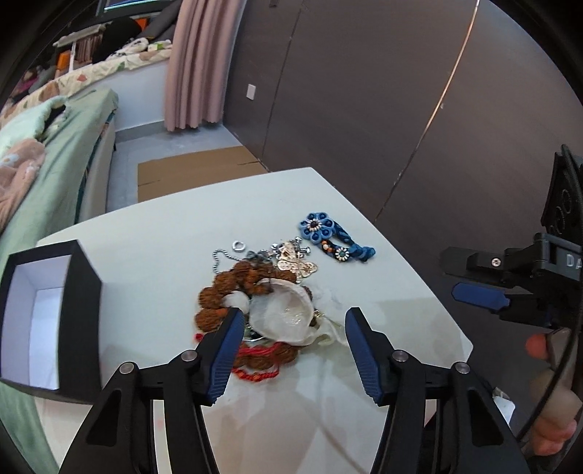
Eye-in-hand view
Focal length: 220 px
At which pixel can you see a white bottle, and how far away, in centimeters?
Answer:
No white bottle in this image.
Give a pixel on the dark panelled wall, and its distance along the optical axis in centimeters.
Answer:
[364, 109], 55.5cm
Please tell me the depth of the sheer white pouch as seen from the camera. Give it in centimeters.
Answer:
15.6
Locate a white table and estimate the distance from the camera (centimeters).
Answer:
[164, 255], 18.7cm
